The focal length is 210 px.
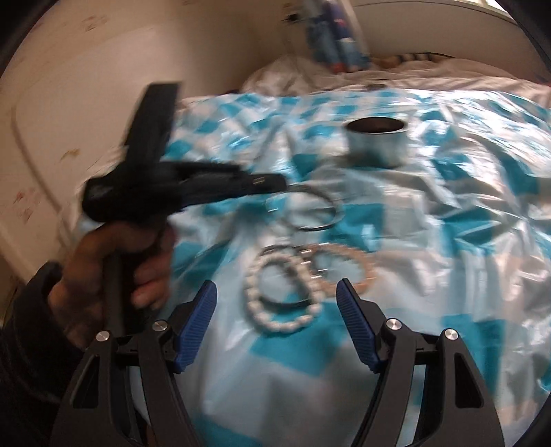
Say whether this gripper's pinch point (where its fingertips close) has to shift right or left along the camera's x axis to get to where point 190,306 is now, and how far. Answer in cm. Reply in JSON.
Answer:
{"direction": "left", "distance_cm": 4.1}

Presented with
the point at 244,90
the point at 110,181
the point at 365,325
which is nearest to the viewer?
the point at 365,325

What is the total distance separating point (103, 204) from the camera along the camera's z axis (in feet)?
0.330

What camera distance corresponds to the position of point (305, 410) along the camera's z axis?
3.12 inches

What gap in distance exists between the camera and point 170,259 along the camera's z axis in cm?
15.7

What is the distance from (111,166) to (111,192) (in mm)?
407

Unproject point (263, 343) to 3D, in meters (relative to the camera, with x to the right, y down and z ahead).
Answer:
(-0.009, 0.074, 0.126)

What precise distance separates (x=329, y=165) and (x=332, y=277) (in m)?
0.172

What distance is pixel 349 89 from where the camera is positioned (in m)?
0.609

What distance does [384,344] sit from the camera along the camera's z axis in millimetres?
65

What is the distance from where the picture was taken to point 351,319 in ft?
0.295

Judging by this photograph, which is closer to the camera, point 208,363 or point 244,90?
point 208,363

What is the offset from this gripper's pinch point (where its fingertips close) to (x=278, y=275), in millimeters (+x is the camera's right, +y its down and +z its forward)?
(0, 0, 41)

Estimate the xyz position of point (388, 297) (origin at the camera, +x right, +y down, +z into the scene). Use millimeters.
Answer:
(73, 43, 120)

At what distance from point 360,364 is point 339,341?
0.068ft

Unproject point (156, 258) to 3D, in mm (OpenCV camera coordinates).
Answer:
(-94, 21, 145)

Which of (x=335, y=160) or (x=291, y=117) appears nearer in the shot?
(x=335, y=160)

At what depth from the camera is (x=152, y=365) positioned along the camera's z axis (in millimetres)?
51

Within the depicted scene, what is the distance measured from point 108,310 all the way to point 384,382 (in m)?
0.176

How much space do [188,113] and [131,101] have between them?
33.7cm

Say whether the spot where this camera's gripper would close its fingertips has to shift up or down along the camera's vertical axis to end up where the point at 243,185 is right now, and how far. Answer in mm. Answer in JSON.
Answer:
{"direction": "up", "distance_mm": 71}

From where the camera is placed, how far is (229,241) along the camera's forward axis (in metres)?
0.201

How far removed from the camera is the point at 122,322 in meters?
0.122

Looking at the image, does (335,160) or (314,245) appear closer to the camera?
(314,245)

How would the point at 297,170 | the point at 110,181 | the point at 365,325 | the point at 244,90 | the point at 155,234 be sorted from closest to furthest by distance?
the point at 365,325 < the point at 110,181 < the point at 155,234 < the point at 297,170 < the point at 244,90

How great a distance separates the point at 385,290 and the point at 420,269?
3.1cm

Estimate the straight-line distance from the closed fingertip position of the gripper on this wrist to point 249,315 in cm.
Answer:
3.6
